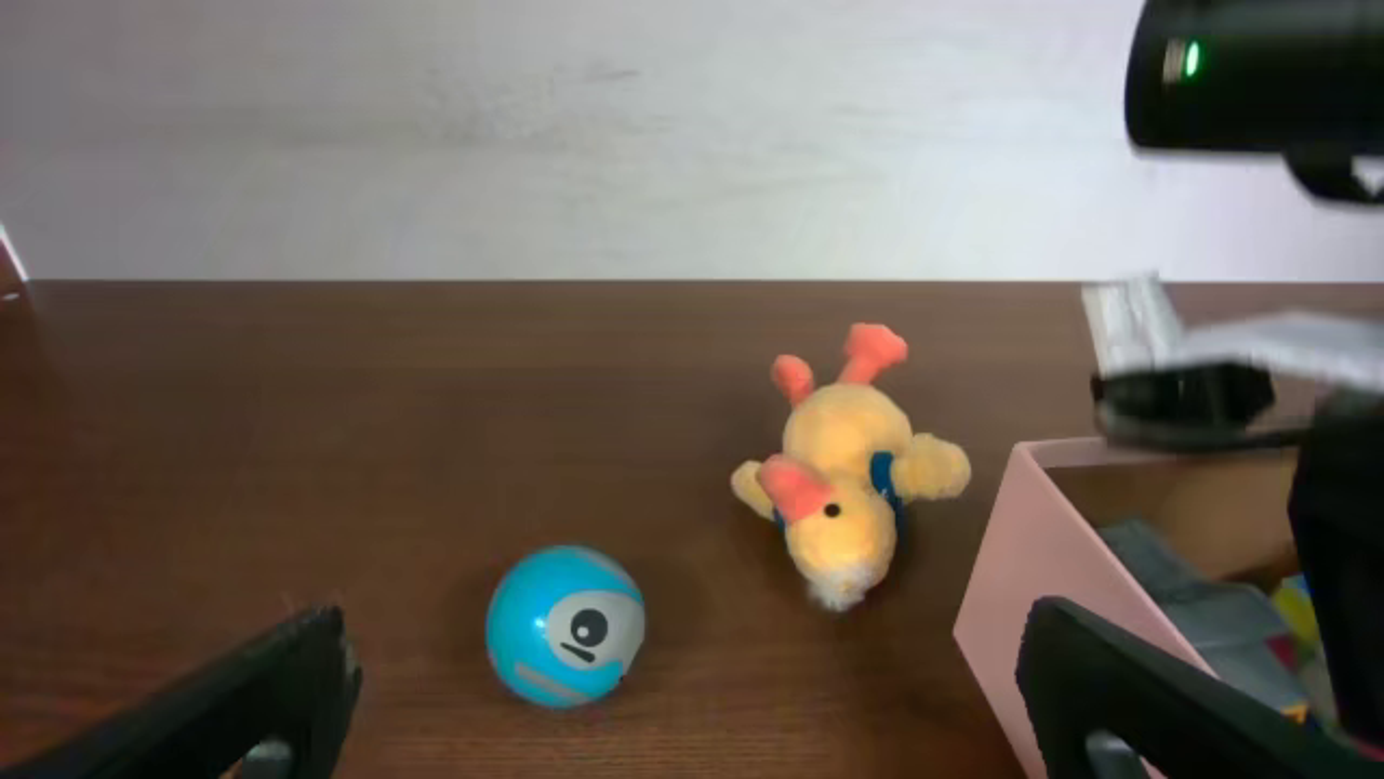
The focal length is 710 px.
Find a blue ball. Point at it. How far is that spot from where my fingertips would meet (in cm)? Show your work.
Where the fingertips would meet: pixel (687, 640), depth ~ 9.5 cm
Blue ball: pixel (565, 619), depth ~ 24.0 cm
Forward = object depth - fingertip depth = 24.0 - 9.5 = 14.5 cm
Right of the fingertips ~ -4.3 cm
Down from the fingertips ~ 4.4 cm
Distance = sqrt(forward**2 + right**2 + down**2) = sqrt(14.5**2 + (-4.3)**2 + 4.4**2) = 15.8 cm
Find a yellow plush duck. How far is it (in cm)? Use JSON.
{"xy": [833, 487], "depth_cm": 31.3}
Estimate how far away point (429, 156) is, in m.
0.557
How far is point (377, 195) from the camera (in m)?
0.570
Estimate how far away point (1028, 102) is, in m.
0.560
